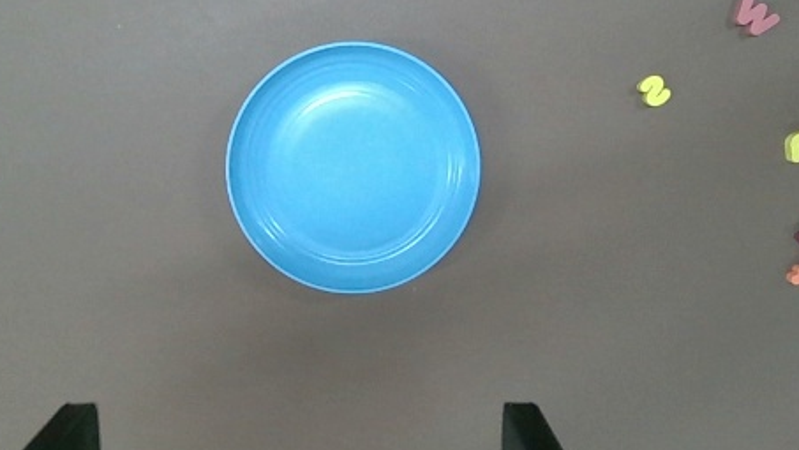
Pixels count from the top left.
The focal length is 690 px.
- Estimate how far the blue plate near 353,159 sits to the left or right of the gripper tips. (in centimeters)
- 1.6 cm right
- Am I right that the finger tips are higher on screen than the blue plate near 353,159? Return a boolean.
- false
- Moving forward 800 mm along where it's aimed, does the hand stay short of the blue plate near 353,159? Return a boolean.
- false
